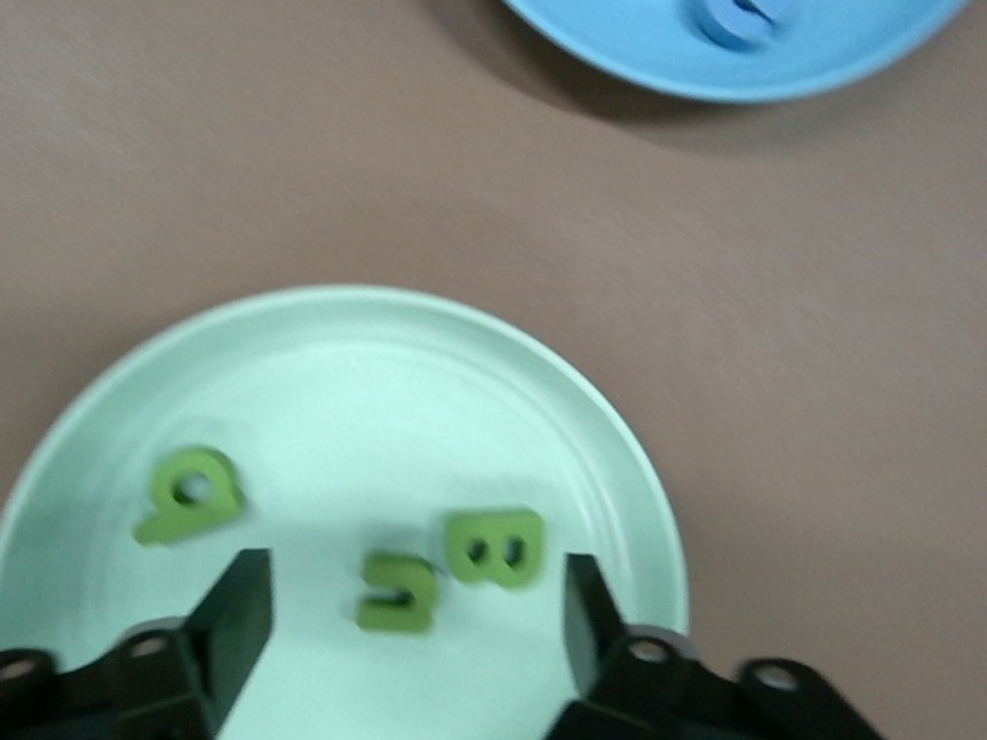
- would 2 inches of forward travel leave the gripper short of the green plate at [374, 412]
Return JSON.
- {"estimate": false}
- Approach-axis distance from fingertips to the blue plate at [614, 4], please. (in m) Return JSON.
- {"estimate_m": 0.049}
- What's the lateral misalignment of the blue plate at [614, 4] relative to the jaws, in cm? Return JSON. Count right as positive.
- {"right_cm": 5.8}
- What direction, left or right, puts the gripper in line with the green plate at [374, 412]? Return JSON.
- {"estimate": "left"}
